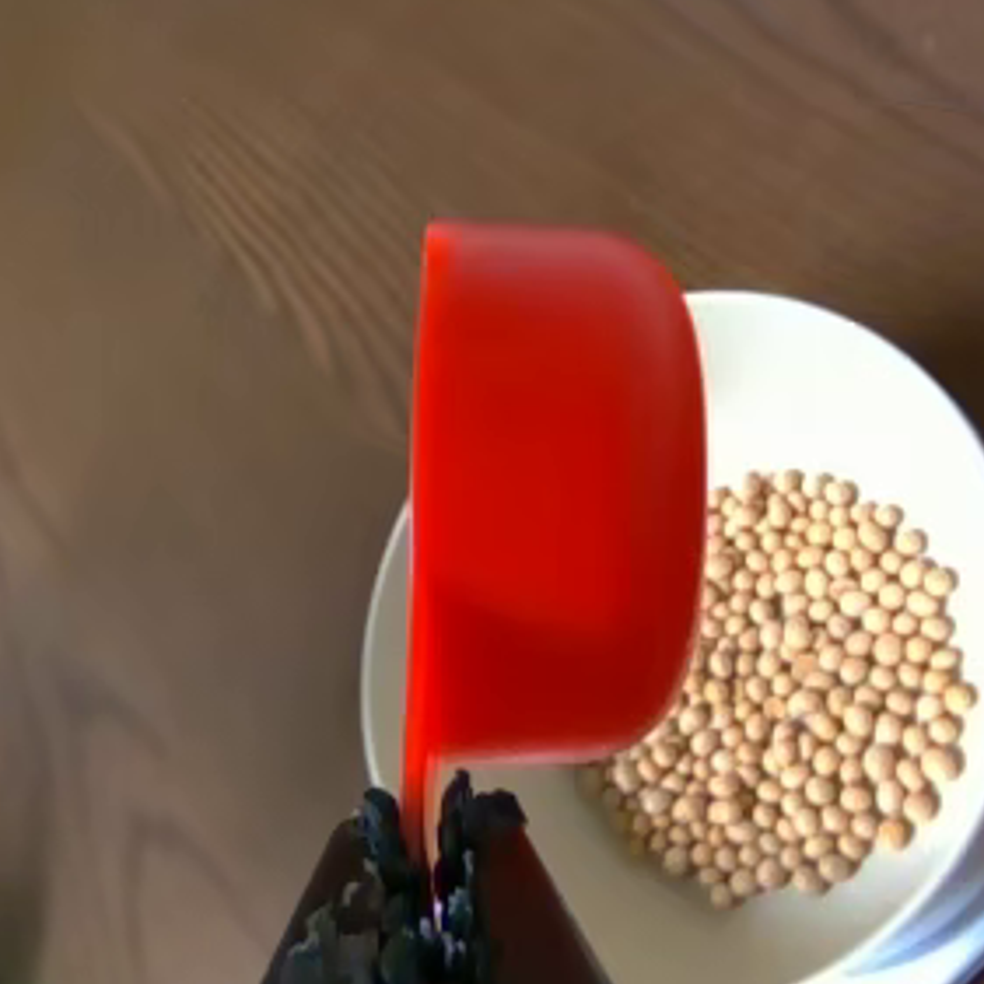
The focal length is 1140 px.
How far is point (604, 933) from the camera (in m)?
0.281
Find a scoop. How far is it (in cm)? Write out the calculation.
Pixel: (558, 365)
Edge pixels: (548, 762), (564, 230)
Size in pixels = √((564 − 548)² + (762 − 230)²) = 532 px
Actual size ≈ 5.1 cm
Distance = focal length × actual size / size in pixels = 1140 × 5.1 / 532 = 10.9 cm
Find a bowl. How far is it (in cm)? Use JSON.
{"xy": [821, 397], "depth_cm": 28.4}
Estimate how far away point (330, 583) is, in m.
0.481
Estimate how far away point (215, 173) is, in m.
0.647
